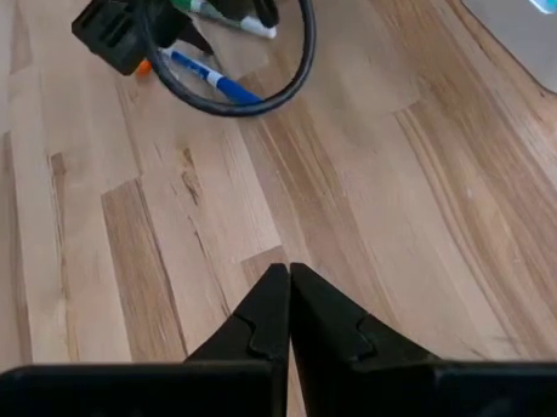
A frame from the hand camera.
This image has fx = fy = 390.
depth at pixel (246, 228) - 27.9 centimetres
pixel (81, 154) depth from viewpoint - 34.0 centimetres
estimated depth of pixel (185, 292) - 27.7 centimetres
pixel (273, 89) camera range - 30.8 centimetres
